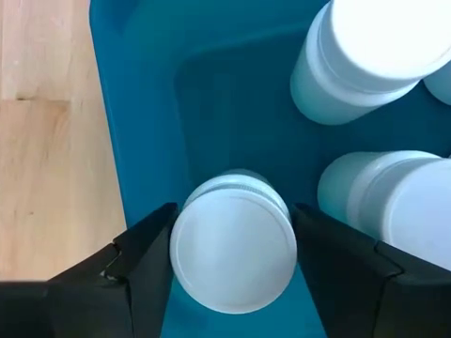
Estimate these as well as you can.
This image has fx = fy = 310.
Operator: Give me the side offset to the upright bottle at 233,246, measured from the fingertips. [cm]
Robot: About 0.5 centimetres left.
